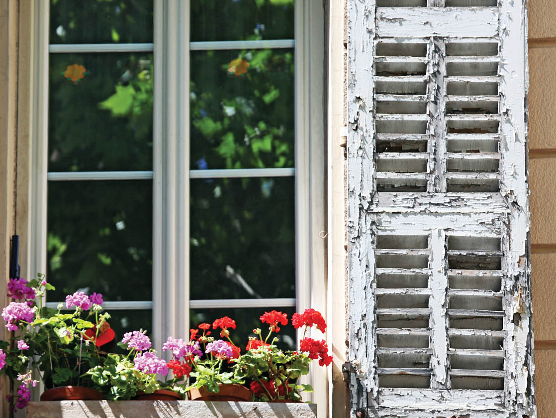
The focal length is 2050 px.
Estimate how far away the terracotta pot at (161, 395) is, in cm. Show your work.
Edge pixels: (135, 396), (182, 396)
Actual span ≈ 18.1 cm
Apparent span = 182 − 135 = 47 px
Depth = focal length × actual span / apparent span = 2050 × 18.1 / 47 = 789.5 cm
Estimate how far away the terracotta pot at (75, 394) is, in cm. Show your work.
Edge pixels: (41, 394), (102, 393)
Actual span ≈ 23.4 cm
Apparent span = √((102 − 41)² + (394 − 393)²) = 61 px
Depth = focal length × actual span / apparent span = 2050 × 23.4 / 61 = 786.4 cm
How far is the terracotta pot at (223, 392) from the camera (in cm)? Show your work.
Edge pixels: (189, 392), (252, 393)
Actual span ≈ 24.1 cm
Apparent span = √((252 − 189)² + (393 − 392)²) = 63 px
Depth = focal length × actual span / apparent span = 2050 × 24.1 / 63 = 784.2 cm
